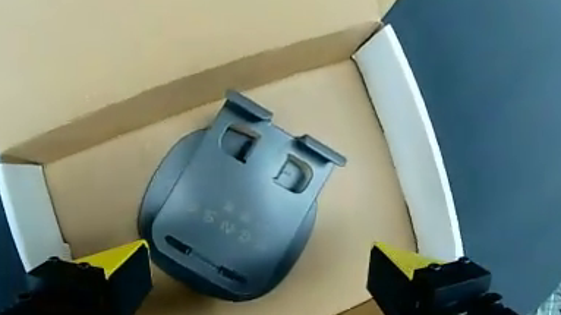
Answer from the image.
Prompt: In the real world, how wide is the stand, in centimeters?
Response: 8.2

